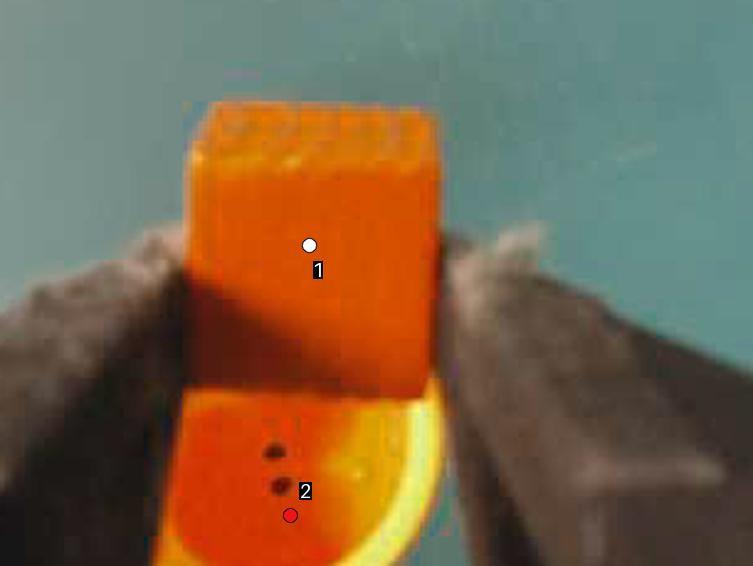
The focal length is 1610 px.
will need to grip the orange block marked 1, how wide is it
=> 0.8 in.
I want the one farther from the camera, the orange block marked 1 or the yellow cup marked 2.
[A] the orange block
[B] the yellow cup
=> [B] the yellow cup
